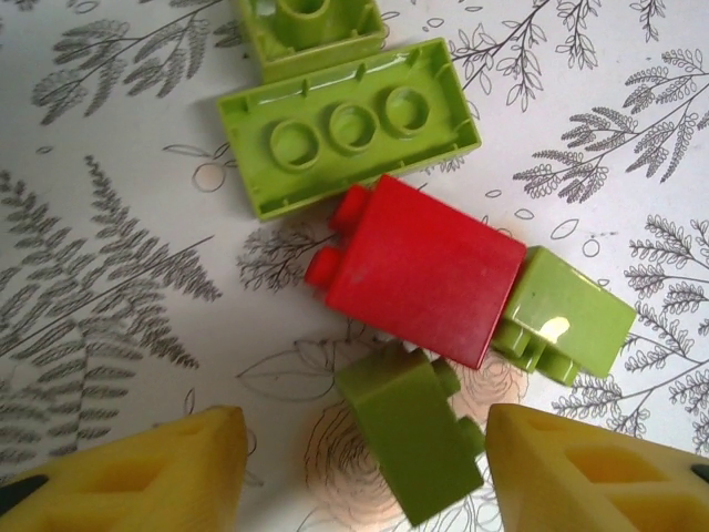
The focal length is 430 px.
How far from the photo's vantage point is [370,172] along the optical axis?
0.382ft

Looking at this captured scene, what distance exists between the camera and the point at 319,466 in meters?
0.120

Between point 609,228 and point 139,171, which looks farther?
point 609,228

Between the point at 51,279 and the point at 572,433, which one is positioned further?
the point at 51,279

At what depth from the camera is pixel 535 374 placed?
0.134 m

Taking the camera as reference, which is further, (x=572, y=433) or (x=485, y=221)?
(x=485, y=221)

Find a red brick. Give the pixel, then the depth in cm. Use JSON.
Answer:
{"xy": [421, 272], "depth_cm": 9.5}

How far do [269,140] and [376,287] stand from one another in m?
0.049

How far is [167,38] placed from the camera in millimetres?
116

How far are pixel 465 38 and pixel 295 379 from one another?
0.378 ft

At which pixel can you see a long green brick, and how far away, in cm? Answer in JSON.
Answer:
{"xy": [350, 128], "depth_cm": 11.6}

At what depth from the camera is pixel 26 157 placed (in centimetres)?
10.9

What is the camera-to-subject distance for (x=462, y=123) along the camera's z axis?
11.9cm

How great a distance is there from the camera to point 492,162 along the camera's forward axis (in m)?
0.134

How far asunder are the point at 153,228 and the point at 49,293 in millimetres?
30

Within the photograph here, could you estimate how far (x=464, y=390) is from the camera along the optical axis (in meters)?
0.129

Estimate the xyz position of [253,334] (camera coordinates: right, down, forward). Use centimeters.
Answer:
(-2.9, 1.8, 11.8)

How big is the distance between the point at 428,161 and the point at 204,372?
82 mm

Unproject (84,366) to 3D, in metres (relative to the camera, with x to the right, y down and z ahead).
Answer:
(-0.070, 0.025, 0.109)
